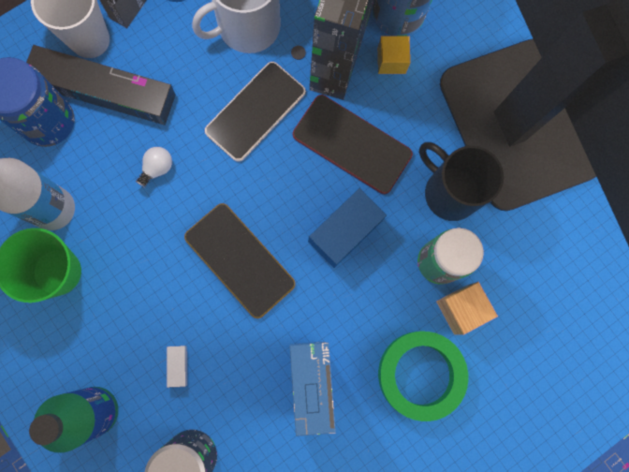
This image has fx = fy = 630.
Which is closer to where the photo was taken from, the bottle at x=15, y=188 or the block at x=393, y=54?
The bottle.
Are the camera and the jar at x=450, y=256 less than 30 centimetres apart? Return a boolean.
False
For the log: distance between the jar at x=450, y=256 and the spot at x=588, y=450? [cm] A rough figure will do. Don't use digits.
Thirty-three centimetres.
